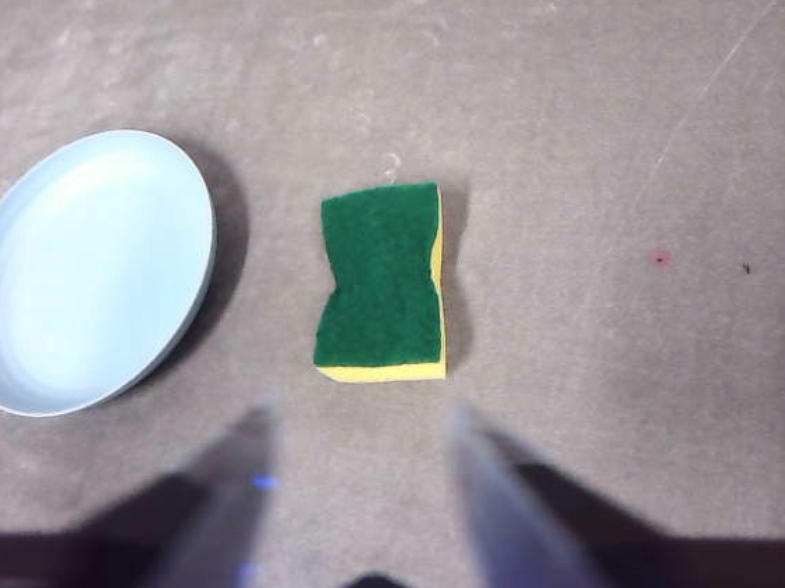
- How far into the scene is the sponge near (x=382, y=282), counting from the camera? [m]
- 0.320 meters
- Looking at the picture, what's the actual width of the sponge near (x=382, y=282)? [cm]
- 5.7 centimeters
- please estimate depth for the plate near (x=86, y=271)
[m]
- 0.431 meters
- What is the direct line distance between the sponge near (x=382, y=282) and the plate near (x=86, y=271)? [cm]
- 22.7 centimeters
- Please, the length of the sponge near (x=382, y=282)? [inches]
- 4.1 inches
